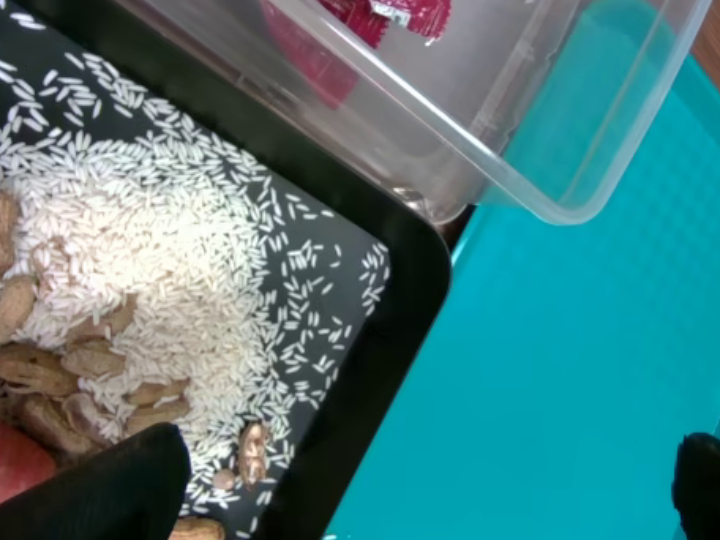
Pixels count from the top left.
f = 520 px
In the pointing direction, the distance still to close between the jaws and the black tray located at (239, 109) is 124 mm.
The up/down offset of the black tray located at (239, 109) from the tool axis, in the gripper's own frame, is 42 mm up.
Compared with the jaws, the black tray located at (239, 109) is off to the left.
